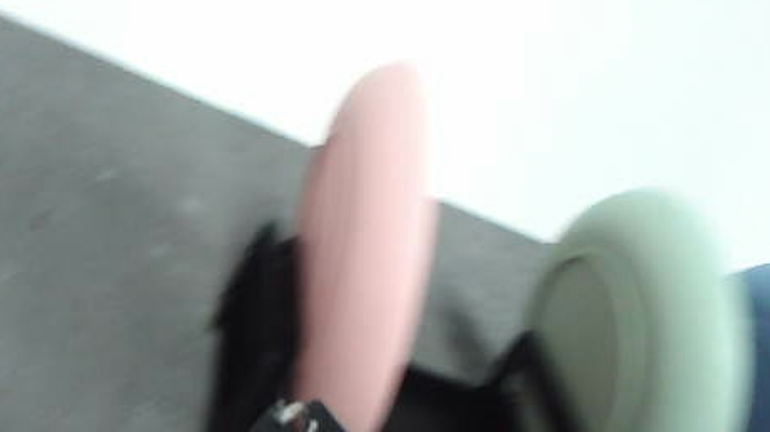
Should you shift left or right to be lined up with the pink plate at <366, 254>?
Right.
I need the approach-axis distance from the fingertips to the pink plate at <366, 254>.
Roughly 16.8 centimetres.
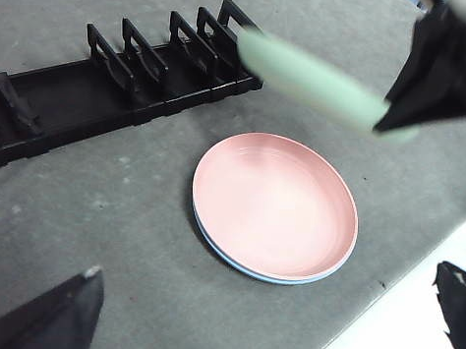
Should you shift left or right to be lined up with the green plate at <313, 82>?
Right.
I need the approach-axis distance from the fingertips to the green plate at <313, 82>.
Roughly 35.2 centimetres.
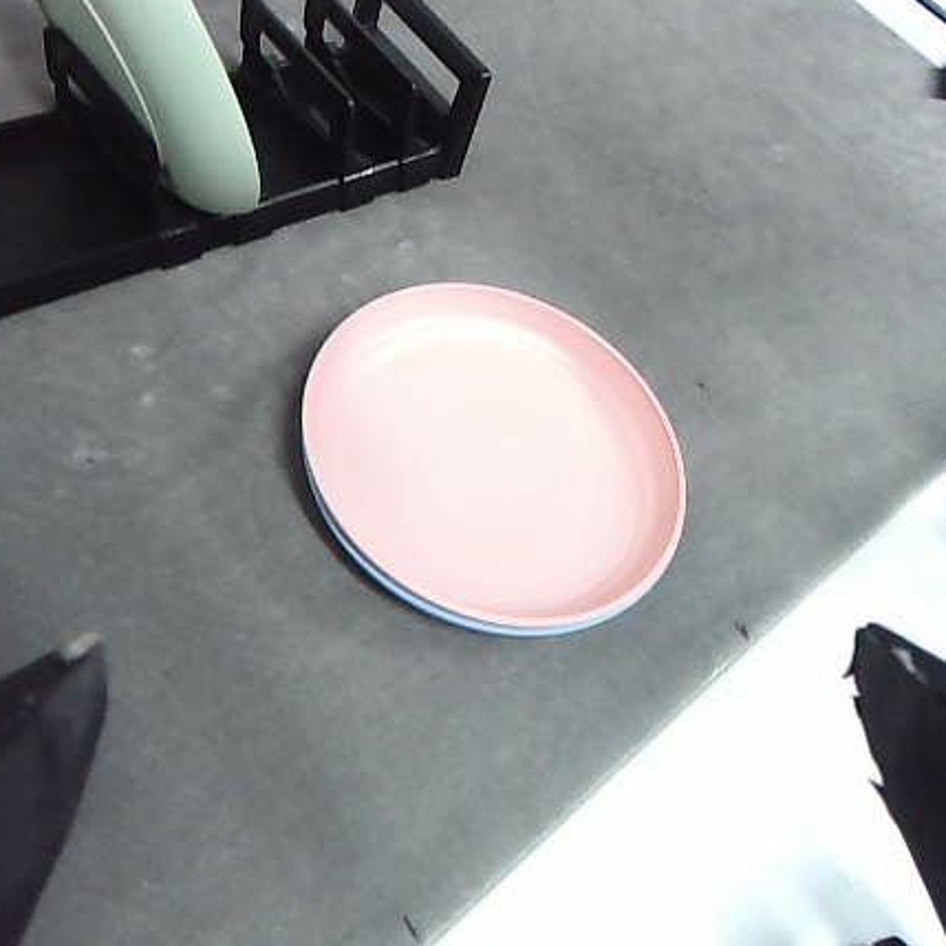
Should you shift left or right to be lined up with the green plate at <137, 45>?
Left.
I need the approach-axis distance from the fingertips to the pink plate at <492, 453>.
Roughly 38.1 centimetres.
